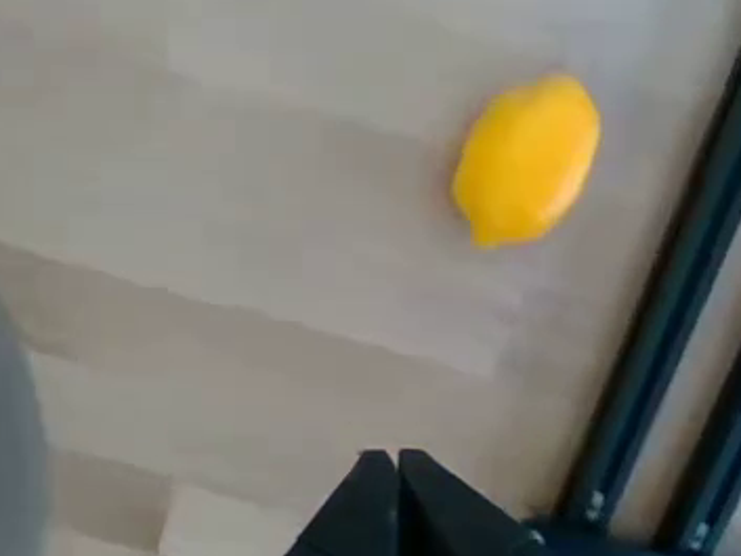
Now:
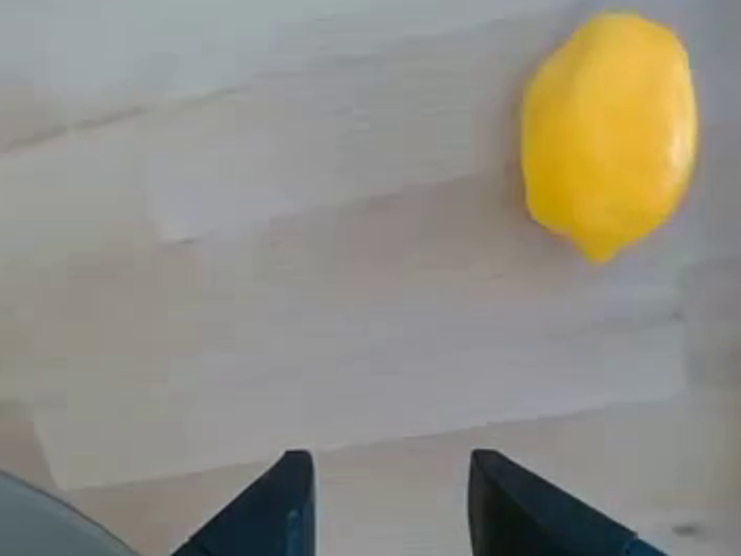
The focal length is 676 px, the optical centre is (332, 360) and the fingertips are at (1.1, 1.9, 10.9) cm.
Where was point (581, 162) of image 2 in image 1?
[500, 167]
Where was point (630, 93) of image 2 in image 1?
[551, 136]
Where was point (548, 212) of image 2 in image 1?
[464, 192]
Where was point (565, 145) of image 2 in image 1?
[496, 151]
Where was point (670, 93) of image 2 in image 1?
[577, 147]
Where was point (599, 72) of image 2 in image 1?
[537, 115]
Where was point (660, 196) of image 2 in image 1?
[542, 215]
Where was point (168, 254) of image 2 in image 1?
[161, 78]
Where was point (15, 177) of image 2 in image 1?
out of view
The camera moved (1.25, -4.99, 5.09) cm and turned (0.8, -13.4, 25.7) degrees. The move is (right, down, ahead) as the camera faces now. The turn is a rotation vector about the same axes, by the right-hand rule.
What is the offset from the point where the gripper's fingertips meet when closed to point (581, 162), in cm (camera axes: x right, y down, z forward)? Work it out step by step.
Match in image 1: (500, 167)
Lens distortion: small
With the camera's turn undone = (500, 167) rotated by (-0.8, 13.4, -25.7) degrees = (565, 70)
Disparity in y = 70 − 162 = -92 px
Pixels from centre = 70 − 360 = -290 px
Depth = (focal length × move down − pixels from centre × move ahead) / disparity = (676 × (-4.99) − (-290) × 5.09) / (-92) = (-3373.24 − (-1476.1)) / (-92) = -1897.14 / (-92) = 20.6 cm
Right of the camera = (x − centre x) × depth / focal length = (581 − 332) × 20.6 / 676 = 7.6 cm
Down from the camera = (y − centre y) × depth / focal length = (162 − 360) × 20.6 / 676 = -6.0 cm
Offset = (right, down, depth) − fingertips = (7.6, -6.0, 20.6) − (1.1, 1.9, 10.9) = (6.5, -7.9, 9.7) cm
Between the fingers? no
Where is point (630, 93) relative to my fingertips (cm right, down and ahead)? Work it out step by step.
Match in image 1: (551, 136)
Lens distortion: small
With the camera's turn undone = (551, 136) rotated by (-0.8, 13.4, -25.7) degrees = (602, 11)
Disparity in y = 11 − 93 = -82 px
Pixels from centre = 11 − 360 = -349 px
Depth = (focal length × move down − pixels from centre × move ahead) / disparity = (676 × (-4.99) − (-349) × 5.09) / (-82) = (-3373.24 − (-1776.41)) / (-82) = -1596.83 / (-82) = 19.5 cm
Right of the camera ≈ 8.7 cm
Down from the camera ≈ -7.8 cm
Offset = (right, down, depth) − fingertips = (8.7, -7.8, 19.5) − (1.1, 1.9, 10.9) = (7.6, -9.7, 8.6) cm
Between the fingers? no
